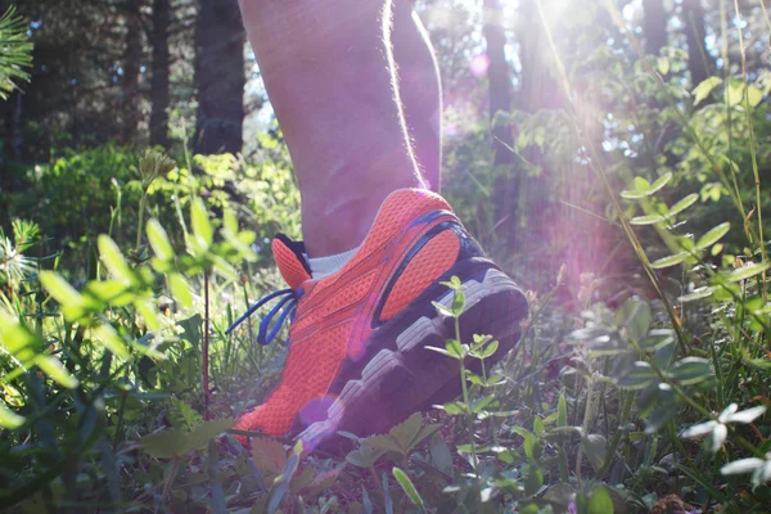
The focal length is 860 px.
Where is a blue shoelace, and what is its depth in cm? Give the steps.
Location: (279, 307)
Edges: (225, 333), (302, 291)
Apparent size = √((302 - 225)² + (333 - 291)²) = 88 px
Real size ≈ 8.3 cm
Distance = focal length × real size / apparent size = 860 × 8.3 / 88 = 81.1 cm
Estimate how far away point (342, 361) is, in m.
0.672
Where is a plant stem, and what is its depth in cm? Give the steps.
Location: (467, 397)
Edges: (456, 293), (476, 472)
Apparent size = √((476 - 456)² + (472 - 293)²) = 180 px
Real size ≈ 10.3 cm
Distance = focal length × real size / apparent size = 860 × 10.3 / 180 = 49.2 cm
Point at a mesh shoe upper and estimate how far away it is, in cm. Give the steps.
Location: (354, 302)
Edges: (251, 428), (438, 197)
Apparent size = √((438 - 251)² + (428 - 197)²) = 297 px
Real size ≈ 23.9 cm
Distance = focal length × real size / apparent size = 860 × 23.9 / 297 = 69.2 cm
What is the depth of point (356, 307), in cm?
69.1
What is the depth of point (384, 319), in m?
0.678
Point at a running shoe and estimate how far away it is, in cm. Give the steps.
Location: (381, 325)
Edges: (242, 441), (476, 243)
Apparent size = √((476 - 242)² + (441 - 243)²) = 307 px
Real size ≈ 23.9 cm
Distance = focal length × real size / apparent size = 860 × 23.9 / 307 = 67.0 cm
